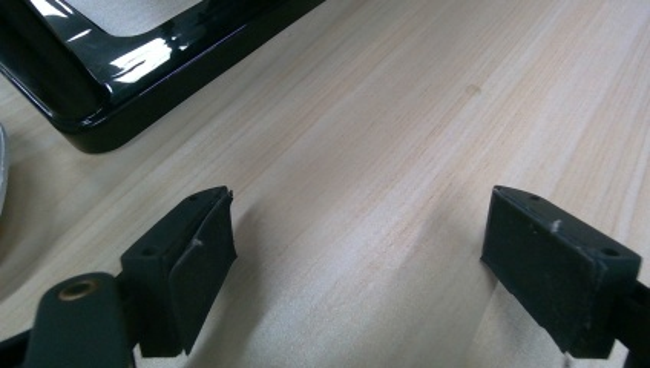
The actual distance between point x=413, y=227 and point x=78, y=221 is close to 0.109 m.
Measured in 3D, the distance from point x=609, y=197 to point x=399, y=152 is 0.072 m.
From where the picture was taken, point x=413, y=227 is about 0.107 m away.
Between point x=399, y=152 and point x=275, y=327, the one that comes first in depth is point x=275, y=327.
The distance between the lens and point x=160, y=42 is 0.129 m.
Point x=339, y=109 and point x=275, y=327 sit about 0.082 m from each other.
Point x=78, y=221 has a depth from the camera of 0.108 m.
